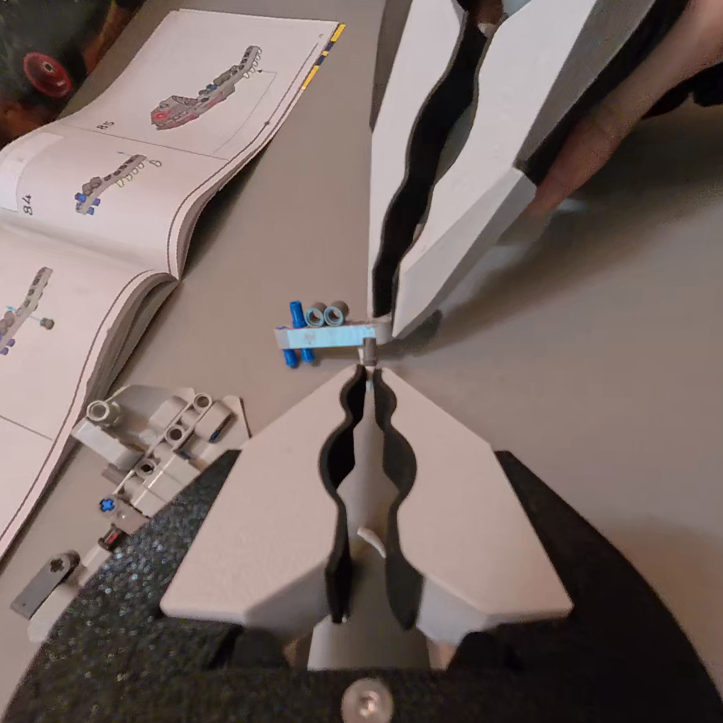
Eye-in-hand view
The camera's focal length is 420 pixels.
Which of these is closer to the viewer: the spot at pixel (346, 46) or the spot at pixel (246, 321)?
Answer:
The spot at pixel (246, 321)
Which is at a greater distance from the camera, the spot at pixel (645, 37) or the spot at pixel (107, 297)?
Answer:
The spot at pixel (107, 297)
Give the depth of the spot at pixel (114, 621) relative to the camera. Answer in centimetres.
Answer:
Approx. 5.9 centimeters
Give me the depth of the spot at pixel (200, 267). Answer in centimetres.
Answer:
Approx. 21.6 centimeters
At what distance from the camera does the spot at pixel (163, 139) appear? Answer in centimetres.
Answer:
Approx. 25.4 centimeters
